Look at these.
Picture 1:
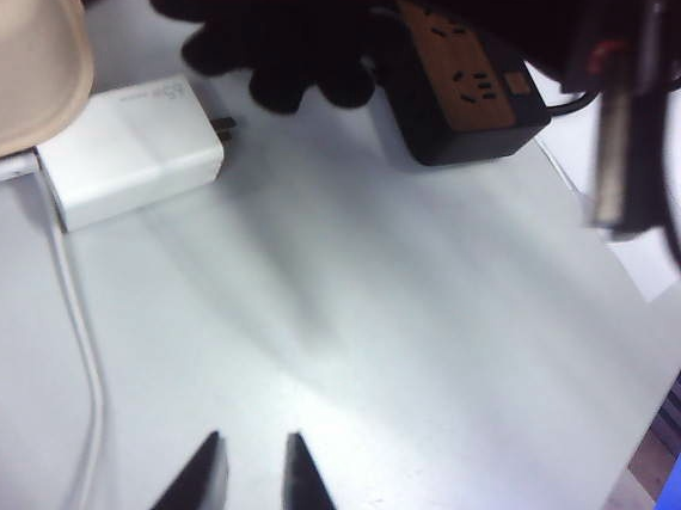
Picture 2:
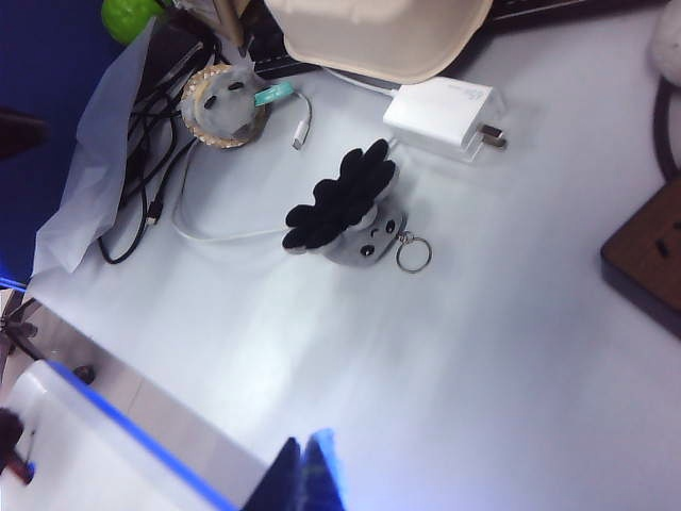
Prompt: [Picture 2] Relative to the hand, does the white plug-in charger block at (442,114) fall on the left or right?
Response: right

